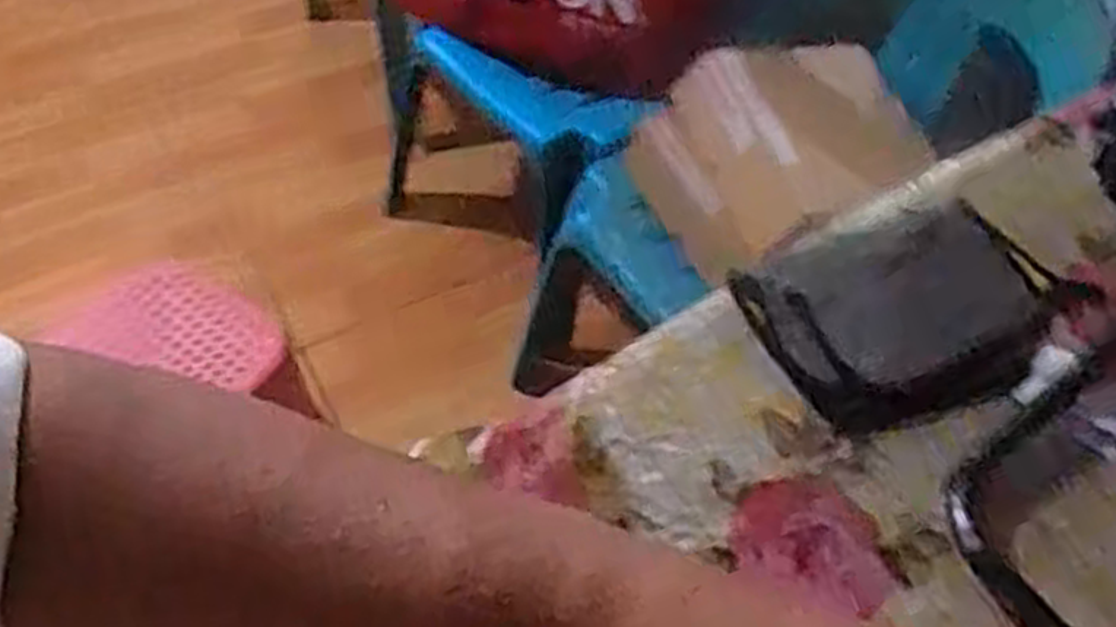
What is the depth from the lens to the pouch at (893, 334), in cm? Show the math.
Edges: (785, 377), (1099, 292)
Actual size across the view ≈ 26.3 cm
Size in pixels = √((1099 - 785)² + (377 - 292)²) = 325 px
Focal length ≈ 1100 px
Distance = focal length · actual size / size in pixels = 1100 · 26.3 / 325 = 89.0 cm
